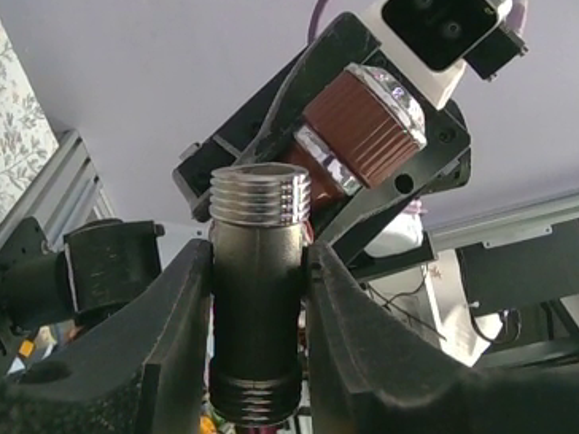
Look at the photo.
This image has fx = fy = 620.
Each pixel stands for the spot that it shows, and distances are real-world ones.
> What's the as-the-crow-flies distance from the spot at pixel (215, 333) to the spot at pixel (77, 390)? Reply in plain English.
Approximately 0.059 metres.
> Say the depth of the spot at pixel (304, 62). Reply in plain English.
Roughly 0.237 metres.
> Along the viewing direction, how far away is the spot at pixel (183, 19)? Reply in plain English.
Approximately 0.748 metres.
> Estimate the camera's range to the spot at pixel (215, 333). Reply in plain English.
Roughly 0.123 metres from the viewpoint.
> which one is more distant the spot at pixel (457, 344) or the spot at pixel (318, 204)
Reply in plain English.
The spot at pixel (457, 344) is more distant.
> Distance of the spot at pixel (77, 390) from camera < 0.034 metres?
Nope
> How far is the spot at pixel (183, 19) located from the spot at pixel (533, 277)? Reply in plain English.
Straight line: 0.709 metres.
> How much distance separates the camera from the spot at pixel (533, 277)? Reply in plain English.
1.054 metres or so.
